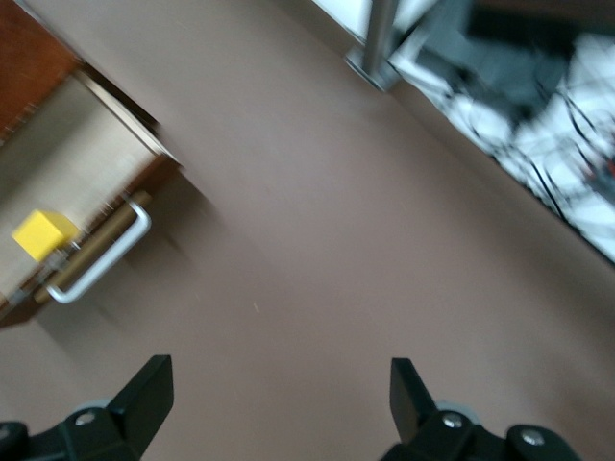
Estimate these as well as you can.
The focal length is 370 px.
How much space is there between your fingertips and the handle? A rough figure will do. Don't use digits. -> forty centimetres
